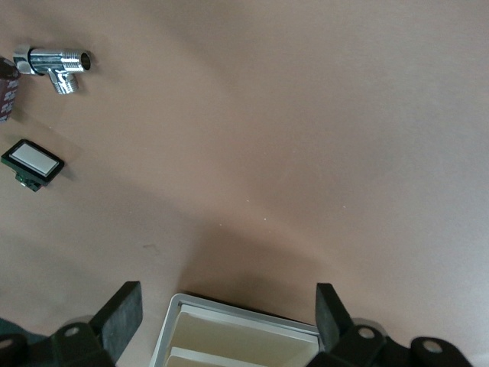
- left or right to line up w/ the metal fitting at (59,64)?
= left
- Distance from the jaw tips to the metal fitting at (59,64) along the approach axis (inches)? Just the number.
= 4.0
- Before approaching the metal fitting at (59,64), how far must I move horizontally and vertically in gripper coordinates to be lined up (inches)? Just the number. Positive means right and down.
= (-5.9, -6.3)
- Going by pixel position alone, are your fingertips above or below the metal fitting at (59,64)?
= below
